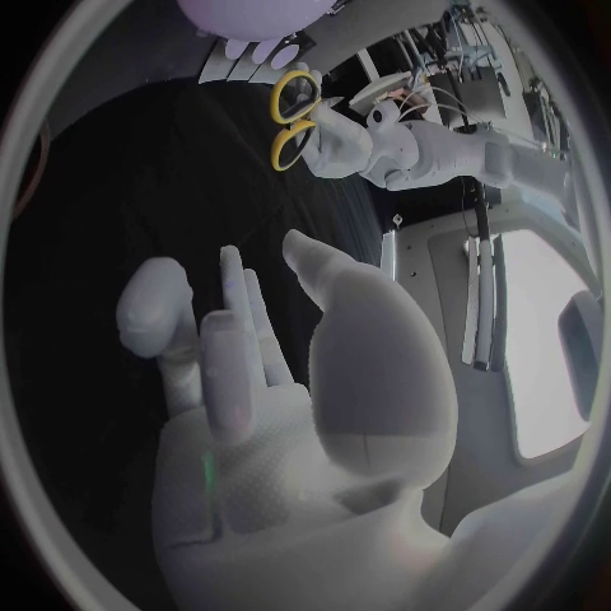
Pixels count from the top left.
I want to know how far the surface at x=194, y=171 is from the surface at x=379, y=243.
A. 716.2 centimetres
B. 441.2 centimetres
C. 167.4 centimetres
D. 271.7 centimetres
D

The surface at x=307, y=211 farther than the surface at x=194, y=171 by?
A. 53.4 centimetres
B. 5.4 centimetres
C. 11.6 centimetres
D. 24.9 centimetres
A

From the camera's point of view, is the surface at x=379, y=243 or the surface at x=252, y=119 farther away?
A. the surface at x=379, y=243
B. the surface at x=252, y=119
A

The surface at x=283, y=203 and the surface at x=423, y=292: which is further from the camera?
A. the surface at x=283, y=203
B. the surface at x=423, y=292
B

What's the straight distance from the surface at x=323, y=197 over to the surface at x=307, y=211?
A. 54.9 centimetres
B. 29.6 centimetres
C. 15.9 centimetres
B

